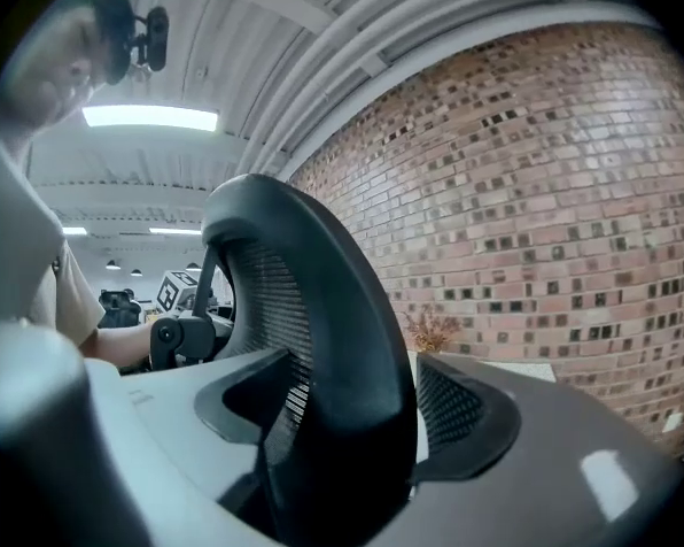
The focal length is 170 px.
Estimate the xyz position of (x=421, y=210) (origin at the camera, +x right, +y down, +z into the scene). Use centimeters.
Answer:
(37.4, -29.3, 73.6)

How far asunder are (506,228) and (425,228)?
343 millimetres

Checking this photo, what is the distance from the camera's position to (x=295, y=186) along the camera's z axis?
1.670 meters

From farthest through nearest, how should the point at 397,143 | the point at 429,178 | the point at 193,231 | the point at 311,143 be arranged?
the point at 193,231 > the point at 311,143 > the point at 397,143 > the point at 429,178

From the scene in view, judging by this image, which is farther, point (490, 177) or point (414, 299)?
point (414, 299)

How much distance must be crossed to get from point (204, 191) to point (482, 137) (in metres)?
3.931

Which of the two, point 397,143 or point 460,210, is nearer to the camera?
point 460,210

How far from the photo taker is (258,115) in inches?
53.78

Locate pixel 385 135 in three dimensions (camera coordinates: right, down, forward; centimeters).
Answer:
(25.3, -83.2, 84.7)

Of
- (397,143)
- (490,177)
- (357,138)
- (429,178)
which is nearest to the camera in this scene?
(490,177)

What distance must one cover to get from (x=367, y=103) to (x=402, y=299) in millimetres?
1350

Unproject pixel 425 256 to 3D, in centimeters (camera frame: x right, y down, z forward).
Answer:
(38.0, -7.4, 74.0)

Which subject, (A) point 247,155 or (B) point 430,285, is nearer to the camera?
(B) point 430,285

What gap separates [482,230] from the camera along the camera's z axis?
1.794ft

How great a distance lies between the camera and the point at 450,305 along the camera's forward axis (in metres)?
0.660

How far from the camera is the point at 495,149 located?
45.6cm

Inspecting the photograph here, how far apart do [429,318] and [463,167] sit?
0.695 m

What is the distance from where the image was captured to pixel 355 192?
1.049 meters

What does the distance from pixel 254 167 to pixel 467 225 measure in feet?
7.210

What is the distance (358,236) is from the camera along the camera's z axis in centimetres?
104.3

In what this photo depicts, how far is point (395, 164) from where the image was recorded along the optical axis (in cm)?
82.0

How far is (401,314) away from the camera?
84.5 cm

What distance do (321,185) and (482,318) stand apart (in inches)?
54.68
